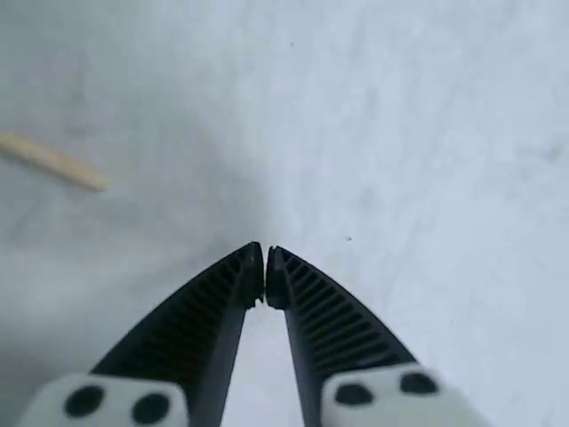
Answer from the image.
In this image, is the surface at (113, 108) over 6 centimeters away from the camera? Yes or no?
yes

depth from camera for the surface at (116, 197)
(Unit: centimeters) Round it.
13 centimeters

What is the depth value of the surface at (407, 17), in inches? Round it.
5 inches

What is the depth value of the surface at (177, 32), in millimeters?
126 millimeters

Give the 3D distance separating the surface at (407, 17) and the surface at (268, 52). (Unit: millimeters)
49 millimeters

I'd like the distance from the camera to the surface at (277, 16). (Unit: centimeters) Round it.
13 centimeters

